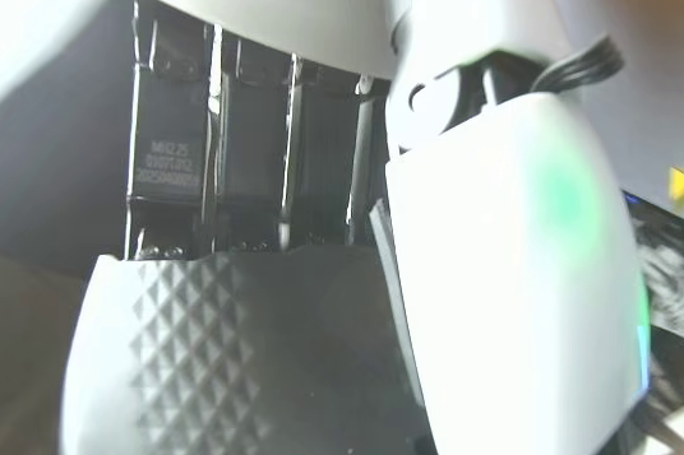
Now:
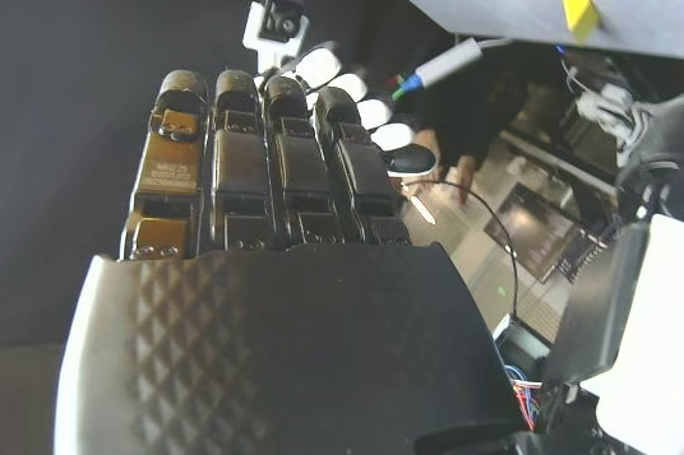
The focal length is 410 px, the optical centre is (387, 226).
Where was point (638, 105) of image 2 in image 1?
out of view
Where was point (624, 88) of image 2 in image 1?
out of view
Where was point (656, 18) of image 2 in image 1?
out of view
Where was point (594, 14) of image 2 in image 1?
out of view
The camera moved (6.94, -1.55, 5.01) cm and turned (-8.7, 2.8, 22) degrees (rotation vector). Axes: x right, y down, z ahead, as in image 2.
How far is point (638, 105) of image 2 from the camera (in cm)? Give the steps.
Same point in image 1: out of view, so can't triangulate
Estimated depth ≈ 117.3 cm
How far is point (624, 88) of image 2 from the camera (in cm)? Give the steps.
Same point in image 1: out of view, so can't triangulate
Estimated depth ≈ 115.9 cm
